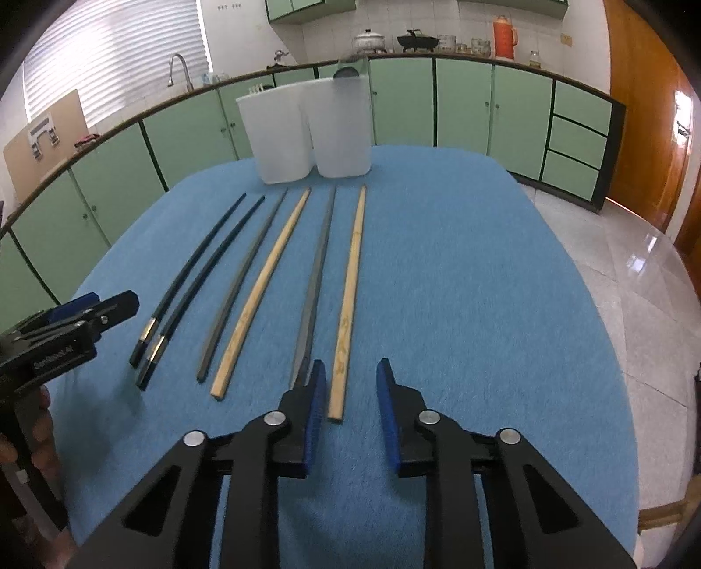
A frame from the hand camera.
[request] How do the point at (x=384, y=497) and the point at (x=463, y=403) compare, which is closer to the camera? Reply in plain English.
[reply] Looking at the point at (x=384, y=497) and the point at (x=463, y=403), the camera sits closer to the point at (x=384, y=497).
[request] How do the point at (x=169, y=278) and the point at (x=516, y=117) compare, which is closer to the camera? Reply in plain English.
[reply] Looking at the point at (x=169, y=278) and the point at (x=516, y=117), the camera sits closer to the point at (x=169, y=278).
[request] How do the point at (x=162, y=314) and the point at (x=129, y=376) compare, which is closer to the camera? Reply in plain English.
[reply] Looking at the point at (x=162, y=314) and the point at (x=129, y=376), the camera sits closer to the point at (x=129, y=376).
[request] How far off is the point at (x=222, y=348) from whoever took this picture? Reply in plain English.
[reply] Along the camera's viewing axis, the point at (x=222, y=348) is 14.9 cm out.
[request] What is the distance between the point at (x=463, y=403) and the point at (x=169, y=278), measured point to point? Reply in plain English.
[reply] The distance of the point at (x=463, y=403) from the point at (x=169, y=278) is about 25.0 cm.
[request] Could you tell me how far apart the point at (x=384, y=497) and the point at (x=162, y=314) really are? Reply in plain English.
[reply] In the real scene, the point at (x=384, y=497) and the point at (x=162, y=314) are separated by 19.7 cm, point to point.
